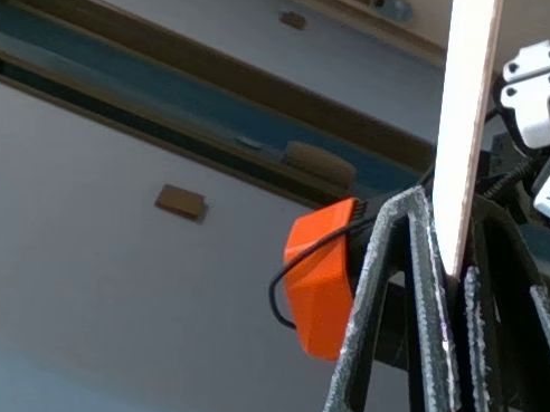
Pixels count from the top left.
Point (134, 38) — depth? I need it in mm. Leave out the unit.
1918
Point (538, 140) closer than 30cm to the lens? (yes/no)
No.
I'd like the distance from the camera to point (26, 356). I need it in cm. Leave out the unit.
99.9
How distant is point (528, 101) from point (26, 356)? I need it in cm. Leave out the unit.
76.7
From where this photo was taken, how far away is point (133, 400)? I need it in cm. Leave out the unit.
100.9
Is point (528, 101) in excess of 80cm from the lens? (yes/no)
No.
